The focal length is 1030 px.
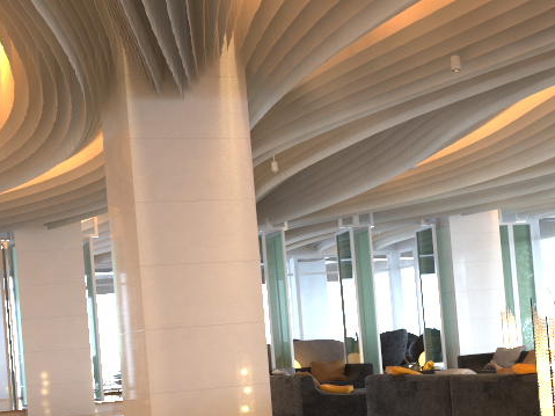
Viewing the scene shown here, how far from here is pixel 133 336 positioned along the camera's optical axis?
10.3 meters

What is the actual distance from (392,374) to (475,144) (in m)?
6.63

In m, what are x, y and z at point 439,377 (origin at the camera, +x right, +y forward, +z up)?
(1.56, 9.79, -1.63)

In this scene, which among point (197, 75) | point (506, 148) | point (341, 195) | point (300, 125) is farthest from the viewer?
point (341, 195)

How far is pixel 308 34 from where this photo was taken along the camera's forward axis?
9.39 m

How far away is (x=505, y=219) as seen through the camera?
2467cm

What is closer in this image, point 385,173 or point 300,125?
point 300,125

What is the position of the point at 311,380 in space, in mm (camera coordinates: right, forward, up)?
(435, 13141, -2228)

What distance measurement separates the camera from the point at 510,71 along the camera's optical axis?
421 inches

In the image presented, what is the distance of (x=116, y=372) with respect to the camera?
27.0m

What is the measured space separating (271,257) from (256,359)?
11.5 metres

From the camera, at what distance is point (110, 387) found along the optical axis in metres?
24.2

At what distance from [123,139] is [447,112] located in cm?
451

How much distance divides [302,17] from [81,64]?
1972 millimetres

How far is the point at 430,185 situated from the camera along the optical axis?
734 inches

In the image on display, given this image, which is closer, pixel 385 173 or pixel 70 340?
pixel 385 173

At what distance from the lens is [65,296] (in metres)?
19.2

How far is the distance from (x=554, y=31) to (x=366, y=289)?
13.1 meters

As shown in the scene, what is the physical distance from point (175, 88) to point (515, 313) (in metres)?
14.7

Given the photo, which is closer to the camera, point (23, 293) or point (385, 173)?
point (385, 173)

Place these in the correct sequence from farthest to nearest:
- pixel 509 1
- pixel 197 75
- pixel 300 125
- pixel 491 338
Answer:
pixel 491 338
pixel 300 125
pixel 197 75
pixel 509 1

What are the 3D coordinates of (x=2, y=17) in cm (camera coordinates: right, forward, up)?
(-230, 883, 158)

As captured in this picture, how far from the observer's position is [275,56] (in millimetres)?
10062
